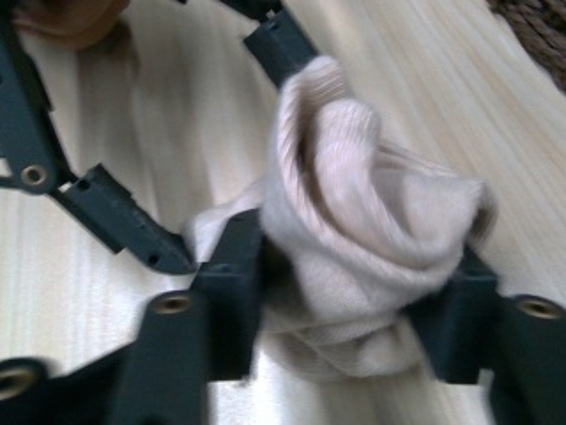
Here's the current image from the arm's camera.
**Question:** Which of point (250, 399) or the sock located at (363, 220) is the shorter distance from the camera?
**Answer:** That would be the sock located at (363, 220).

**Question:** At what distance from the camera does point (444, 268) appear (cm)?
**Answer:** Estimated at 7.0 cm.

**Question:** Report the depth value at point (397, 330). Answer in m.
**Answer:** About 0.087 m.

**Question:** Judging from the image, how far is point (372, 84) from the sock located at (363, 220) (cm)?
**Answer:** About 9.3 cm, straight-line.

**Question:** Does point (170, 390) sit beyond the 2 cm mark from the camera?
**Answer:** Yes

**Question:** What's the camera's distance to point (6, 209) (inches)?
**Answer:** It's 6.2 in away.

